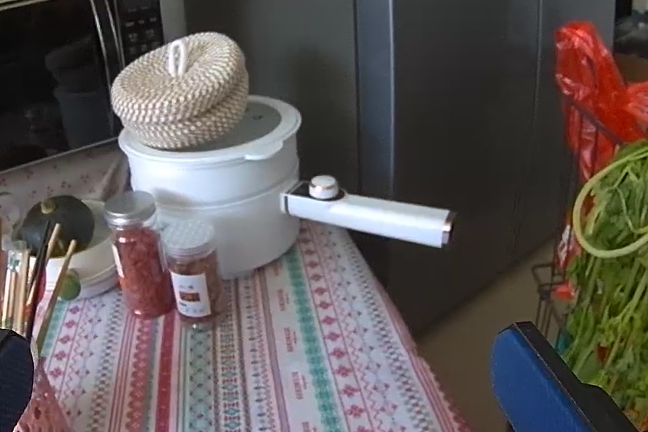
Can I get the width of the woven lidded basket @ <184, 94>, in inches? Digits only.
6.4
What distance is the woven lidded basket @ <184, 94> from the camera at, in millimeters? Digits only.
603
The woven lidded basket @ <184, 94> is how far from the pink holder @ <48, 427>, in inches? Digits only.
15.1
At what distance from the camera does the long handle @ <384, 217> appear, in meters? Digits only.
0.621
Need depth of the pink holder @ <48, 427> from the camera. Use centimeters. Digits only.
42.3
